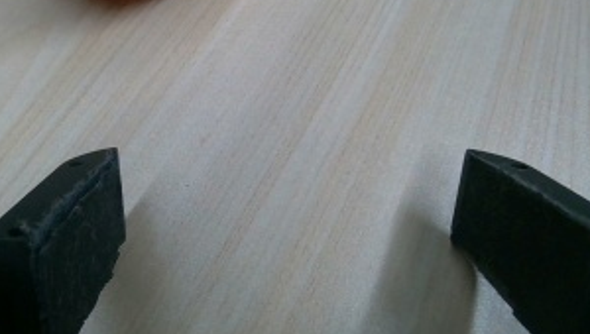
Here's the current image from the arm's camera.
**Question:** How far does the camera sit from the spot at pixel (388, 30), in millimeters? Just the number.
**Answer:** 135

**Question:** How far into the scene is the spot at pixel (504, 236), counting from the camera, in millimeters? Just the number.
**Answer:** 82

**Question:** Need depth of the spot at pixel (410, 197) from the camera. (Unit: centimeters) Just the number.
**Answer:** 11

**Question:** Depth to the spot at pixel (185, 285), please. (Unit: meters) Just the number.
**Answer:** 0.10

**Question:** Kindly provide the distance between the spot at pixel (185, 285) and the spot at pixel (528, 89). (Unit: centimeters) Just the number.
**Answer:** 11

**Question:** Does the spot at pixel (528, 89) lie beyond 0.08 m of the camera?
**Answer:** Yes.

